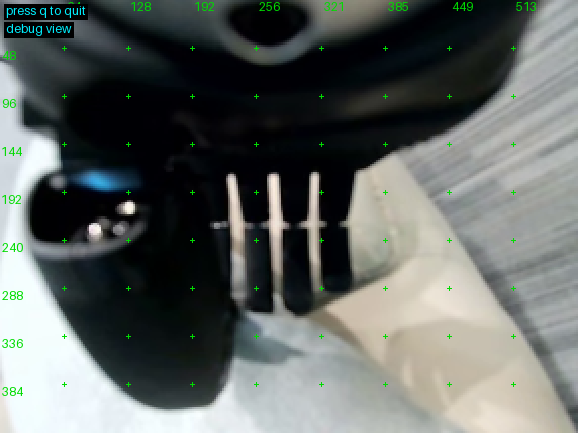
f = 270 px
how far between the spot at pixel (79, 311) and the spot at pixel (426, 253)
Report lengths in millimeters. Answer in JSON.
{"value_mm": 285}
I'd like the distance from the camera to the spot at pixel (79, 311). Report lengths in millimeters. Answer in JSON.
{"value_mm": 67}
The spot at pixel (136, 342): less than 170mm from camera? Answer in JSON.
{"value": true}
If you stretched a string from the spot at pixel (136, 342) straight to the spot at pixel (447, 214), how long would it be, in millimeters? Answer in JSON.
{"value_mm": 670}
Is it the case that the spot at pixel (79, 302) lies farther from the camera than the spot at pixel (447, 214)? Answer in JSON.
{"value": false}
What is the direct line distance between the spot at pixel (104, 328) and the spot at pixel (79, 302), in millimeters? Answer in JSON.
{"value_mm": 10}
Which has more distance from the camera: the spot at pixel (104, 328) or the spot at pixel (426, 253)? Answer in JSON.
{"value": "spot at pixel (426, 253)"}
